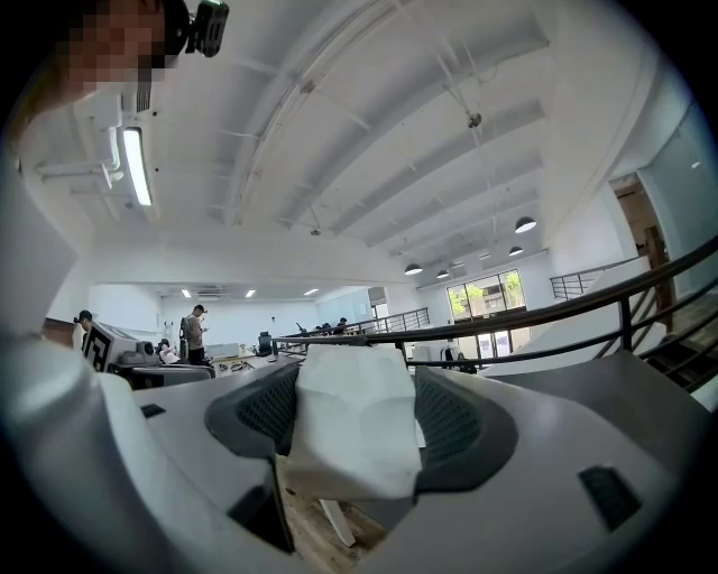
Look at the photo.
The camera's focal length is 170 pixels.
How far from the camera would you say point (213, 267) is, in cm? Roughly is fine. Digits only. 273
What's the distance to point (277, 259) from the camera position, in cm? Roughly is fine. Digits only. 372
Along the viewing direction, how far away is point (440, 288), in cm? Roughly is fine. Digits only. 638
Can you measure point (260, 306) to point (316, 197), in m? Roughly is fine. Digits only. 4.93
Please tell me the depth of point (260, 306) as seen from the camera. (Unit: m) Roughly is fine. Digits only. 6.04
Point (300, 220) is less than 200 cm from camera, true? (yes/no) No.
